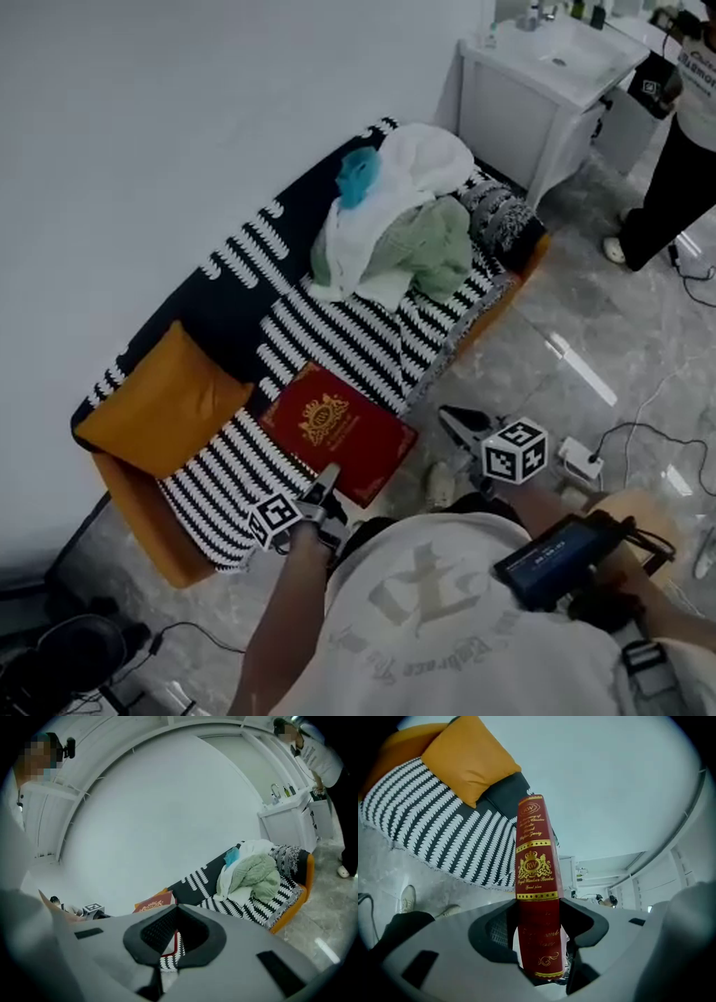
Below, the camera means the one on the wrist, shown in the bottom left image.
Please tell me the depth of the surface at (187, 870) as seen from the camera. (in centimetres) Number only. 83
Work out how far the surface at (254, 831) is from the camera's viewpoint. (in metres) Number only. 0.70
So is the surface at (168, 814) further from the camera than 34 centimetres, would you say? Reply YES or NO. YES
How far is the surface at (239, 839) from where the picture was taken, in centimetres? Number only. 73
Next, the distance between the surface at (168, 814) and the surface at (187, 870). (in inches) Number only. 22
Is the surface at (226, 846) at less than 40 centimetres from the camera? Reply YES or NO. NO
